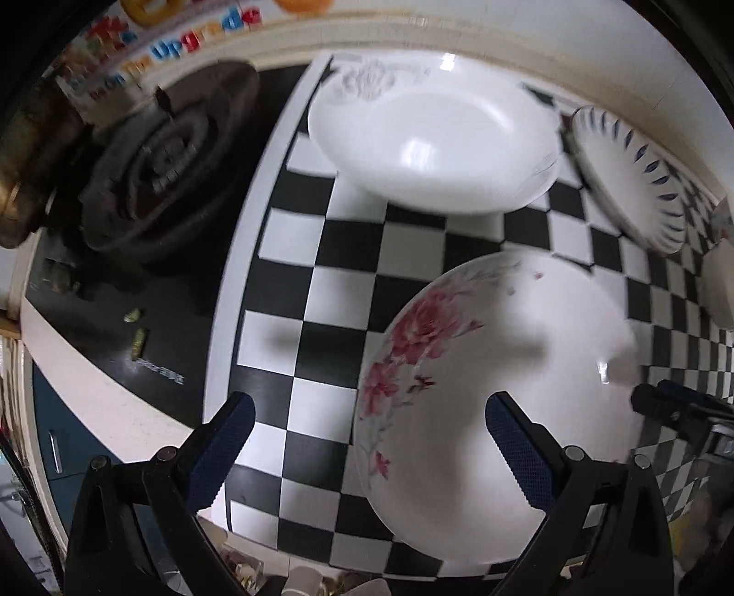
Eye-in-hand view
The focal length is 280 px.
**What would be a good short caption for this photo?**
Gripper over plates on a checkered surface

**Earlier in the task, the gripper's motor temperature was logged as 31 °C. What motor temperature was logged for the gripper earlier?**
31 °C

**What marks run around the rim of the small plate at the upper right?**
Dark, leaf-shaped marks

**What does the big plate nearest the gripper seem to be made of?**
It seems to be made of a smooth, glossy ceramic or similar material.

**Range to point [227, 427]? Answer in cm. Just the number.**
8.1

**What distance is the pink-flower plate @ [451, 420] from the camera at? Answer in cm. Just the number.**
16.8

